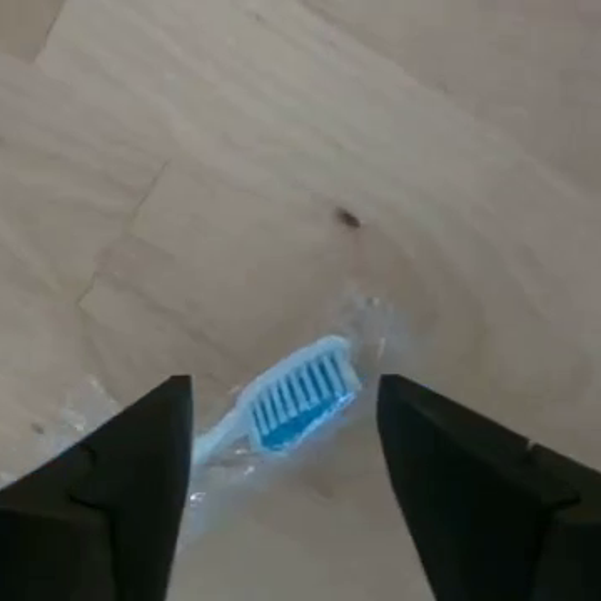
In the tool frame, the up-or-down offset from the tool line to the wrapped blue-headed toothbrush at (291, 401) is one centimetre down.
